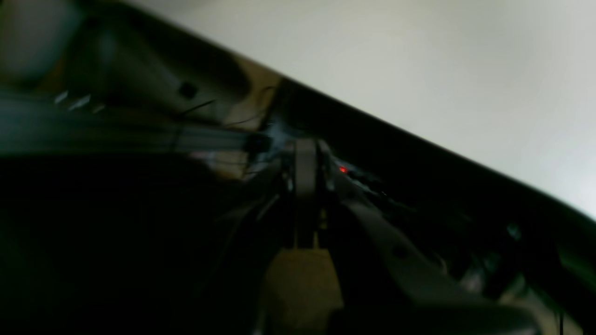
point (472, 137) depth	7 in
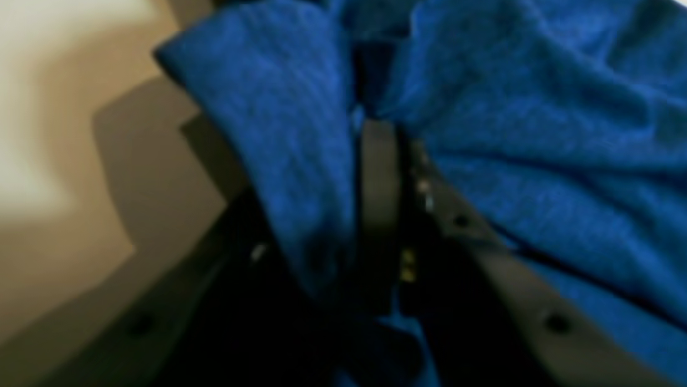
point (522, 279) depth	3 in
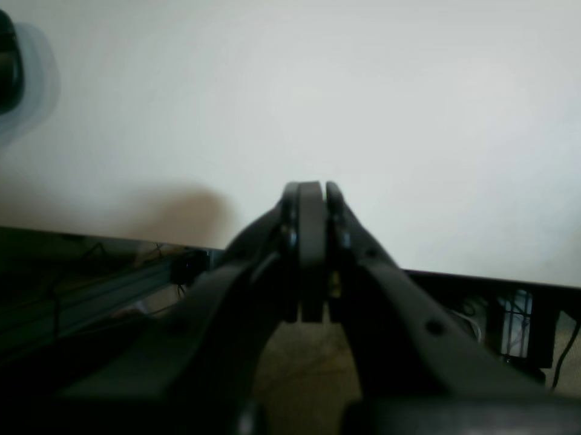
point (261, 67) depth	7 in
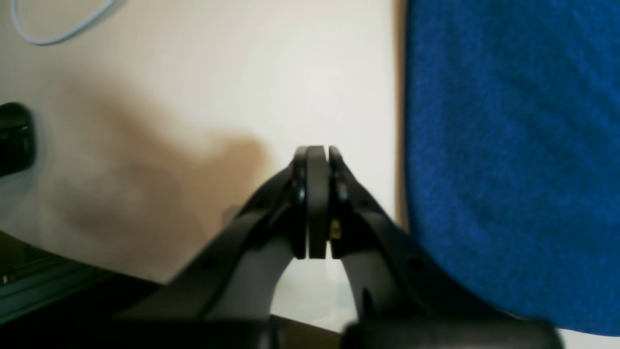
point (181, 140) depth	8 in
